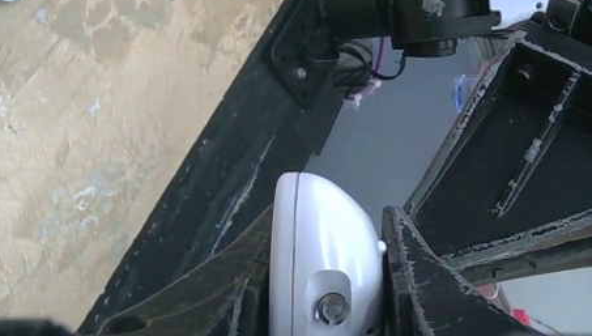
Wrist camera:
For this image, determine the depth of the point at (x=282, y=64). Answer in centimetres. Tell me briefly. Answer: Somewhere near 44.5 centimetres.
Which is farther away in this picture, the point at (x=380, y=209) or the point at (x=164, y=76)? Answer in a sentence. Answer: The point at (x=380, y=209), it's more distant.
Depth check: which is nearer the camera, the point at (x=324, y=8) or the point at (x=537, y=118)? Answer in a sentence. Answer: The closer one is the point at (x=537, y=118).
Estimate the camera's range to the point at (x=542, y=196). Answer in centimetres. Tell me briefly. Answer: Roughly 14.9 centimetres.
